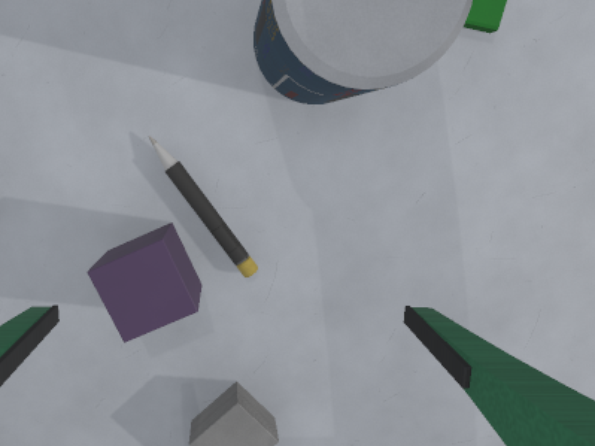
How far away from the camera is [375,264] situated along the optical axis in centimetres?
30.5

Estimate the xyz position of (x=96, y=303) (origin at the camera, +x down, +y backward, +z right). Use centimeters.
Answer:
(5.3, -28.0, -13.2)

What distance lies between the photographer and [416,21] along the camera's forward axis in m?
0.169

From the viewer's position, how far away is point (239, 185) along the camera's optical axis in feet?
0.918

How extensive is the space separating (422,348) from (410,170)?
0.121 meters

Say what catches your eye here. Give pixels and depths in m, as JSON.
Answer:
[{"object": "marker", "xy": [206, 212], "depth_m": 0.269}, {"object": "block", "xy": [146, 282], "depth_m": 0.237}]

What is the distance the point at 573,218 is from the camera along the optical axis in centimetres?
31.9

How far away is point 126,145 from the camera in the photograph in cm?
26.3

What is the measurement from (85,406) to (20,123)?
193 mm

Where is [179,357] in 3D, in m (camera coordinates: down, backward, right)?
(0.090, -0.297, -0.080)

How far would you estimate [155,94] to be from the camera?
0.261 metres

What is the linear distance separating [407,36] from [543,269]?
21.7cm

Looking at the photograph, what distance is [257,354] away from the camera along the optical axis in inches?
11.99

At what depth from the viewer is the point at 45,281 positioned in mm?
272
